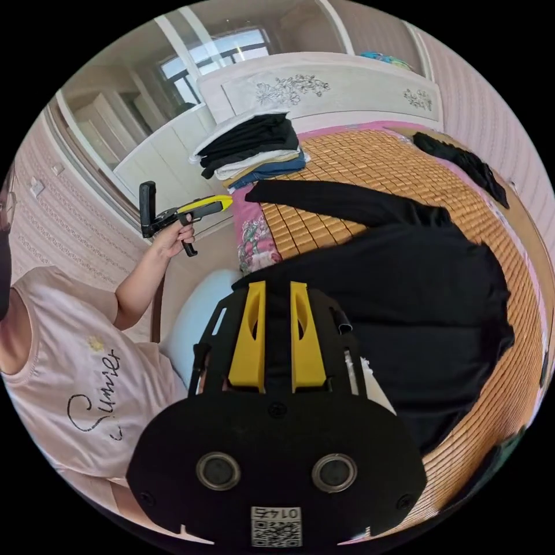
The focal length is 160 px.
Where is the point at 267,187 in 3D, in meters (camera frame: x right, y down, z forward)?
(-0.036, -0.305, 0.464)

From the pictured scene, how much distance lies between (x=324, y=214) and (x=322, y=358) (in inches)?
14.09

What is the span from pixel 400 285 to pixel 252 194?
48.2 centimetres

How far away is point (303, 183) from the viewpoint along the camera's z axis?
0.428 m

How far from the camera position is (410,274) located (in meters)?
0.235

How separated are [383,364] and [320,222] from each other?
30.5 cm

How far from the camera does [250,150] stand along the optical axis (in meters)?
0.388

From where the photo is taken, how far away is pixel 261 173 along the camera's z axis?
47.9 cm

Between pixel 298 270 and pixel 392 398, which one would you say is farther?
pixel 298 270

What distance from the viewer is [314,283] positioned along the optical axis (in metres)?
0.282

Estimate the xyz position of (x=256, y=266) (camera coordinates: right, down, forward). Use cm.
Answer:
(-4.9, -3.8, 35.0)

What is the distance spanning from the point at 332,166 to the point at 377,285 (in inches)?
17.86

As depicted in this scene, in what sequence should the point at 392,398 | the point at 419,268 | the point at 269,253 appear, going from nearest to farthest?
1. the point at 392,398
2. the point at 419,268
3. the point at 269,253

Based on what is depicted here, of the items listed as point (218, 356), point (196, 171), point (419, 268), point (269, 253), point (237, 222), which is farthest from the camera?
point (196, 171)

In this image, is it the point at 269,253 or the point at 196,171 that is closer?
the point at 269,253

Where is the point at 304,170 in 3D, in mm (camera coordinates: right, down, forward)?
(85, -381, 469)

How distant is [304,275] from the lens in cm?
29.3

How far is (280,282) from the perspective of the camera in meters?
0.305

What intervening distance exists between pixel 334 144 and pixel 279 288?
70.8 cm

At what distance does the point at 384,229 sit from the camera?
0.925 feet

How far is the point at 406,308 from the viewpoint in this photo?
216 millimetres

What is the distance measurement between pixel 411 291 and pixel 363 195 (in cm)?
26.9

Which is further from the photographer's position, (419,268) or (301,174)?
(301,174)
